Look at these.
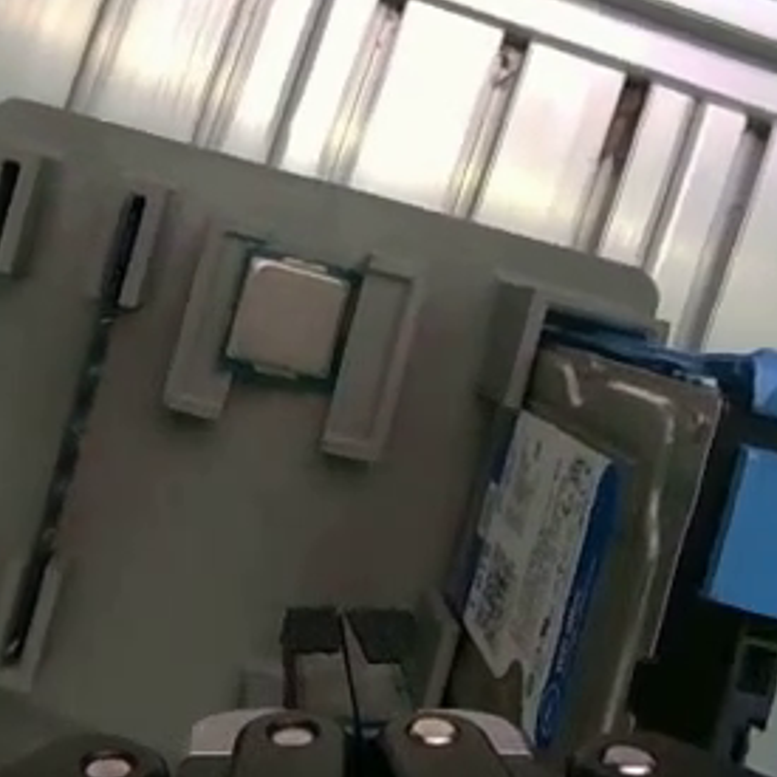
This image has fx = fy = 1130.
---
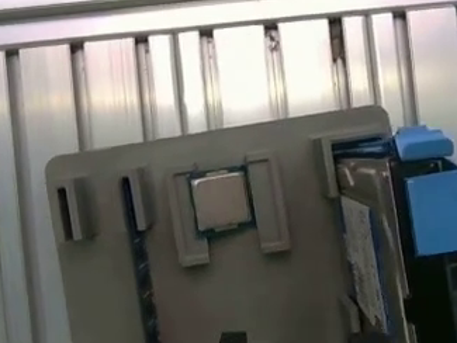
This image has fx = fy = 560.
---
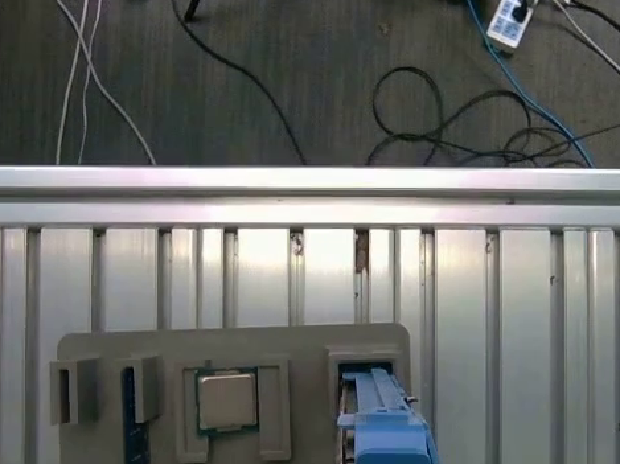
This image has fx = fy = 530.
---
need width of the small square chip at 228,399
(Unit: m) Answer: 0.032 m
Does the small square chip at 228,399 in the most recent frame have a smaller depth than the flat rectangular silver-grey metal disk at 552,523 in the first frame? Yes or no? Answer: No
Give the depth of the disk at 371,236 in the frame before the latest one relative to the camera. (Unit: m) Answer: 0.227 m
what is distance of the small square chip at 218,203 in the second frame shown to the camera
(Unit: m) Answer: 0.323 m
